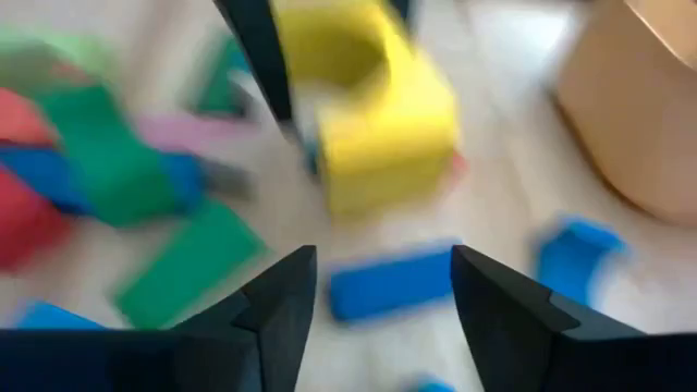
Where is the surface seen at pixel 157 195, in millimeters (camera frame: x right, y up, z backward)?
(-79, 0, -143)

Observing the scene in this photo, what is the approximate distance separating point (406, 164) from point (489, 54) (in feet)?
0.87

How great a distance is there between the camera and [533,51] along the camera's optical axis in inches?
12.09

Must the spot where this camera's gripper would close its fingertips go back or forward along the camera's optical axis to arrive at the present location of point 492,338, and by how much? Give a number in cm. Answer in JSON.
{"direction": "back", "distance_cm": 2.9}

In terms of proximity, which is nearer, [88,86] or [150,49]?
[88,86]

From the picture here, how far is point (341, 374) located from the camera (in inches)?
5.83

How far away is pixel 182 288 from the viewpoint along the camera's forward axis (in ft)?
0.49

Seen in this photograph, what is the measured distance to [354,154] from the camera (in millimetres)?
68

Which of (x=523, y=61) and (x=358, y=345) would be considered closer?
(x=358, y=345)

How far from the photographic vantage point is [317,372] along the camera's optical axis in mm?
147

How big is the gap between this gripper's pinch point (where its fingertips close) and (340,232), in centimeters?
7.7

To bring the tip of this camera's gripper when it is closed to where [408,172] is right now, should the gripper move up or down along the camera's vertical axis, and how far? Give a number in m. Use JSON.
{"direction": "up", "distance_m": 0.024}

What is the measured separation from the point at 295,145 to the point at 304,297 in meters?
0.14

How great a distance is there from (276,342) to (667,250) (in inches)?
9.84

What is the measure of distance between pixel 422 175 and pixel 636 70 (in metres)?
0.19

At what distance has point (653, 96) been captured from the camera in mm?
187

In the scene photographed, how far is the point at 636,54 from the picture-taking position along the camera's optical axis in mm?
193

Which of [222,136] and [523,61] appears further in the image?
[523,61]

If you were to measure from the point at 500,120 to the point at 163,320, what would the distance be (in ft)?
0.78

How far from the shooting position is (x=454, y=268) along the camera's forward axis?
0.10m

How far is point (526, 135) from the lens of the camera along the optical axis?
0.25 m

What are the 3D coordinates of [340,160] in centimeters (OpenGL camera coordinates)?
(-0.2, 0.7, -6.8)

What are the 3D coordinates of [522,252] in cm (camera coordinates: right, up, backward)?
(9.4, -3.1, -19.5)

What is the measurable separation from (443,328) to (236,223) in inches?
4.19

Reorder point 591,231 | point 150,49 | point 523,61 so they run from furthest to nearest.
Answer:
point 523,61 → point 150,49 → point 591,231

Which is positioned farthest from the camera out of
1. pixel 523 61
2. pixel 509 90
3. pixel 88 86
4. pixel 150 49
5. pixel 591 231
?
pixel 523 61

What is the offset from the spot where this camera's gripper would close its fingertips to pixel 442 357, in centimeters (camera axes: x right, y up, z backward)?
(3.0, -5.4, -4.9)
